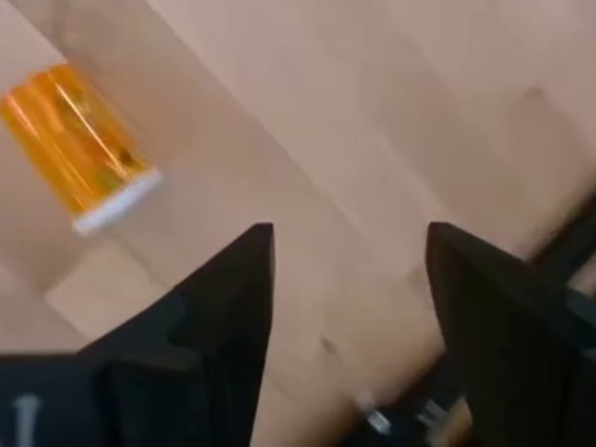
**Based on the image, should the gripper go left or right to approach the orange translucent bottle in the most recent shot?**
left

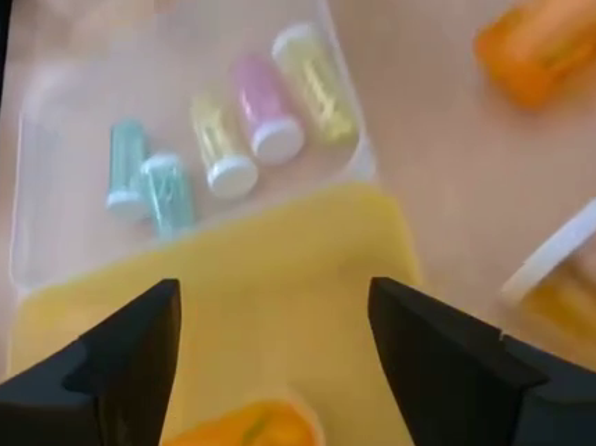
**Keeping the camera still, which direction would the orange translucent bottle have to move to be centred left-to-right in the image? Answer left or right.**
left

